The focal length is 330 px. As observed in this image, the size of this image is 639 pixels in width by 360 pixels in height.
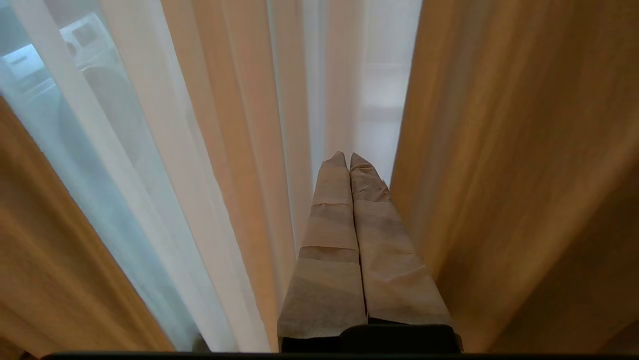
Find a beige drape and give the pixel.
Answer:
(499, 150)

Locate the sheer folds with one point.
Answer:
(164,150)

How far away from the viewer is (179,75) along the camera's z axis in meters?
0.516

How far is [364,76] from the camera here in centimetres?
55.6

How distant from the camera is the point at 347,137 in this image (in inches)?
24.94

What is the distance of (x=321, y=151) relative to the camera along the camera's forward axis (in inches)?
25.29

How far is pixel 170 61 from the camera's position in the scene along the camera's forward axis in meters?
0.503
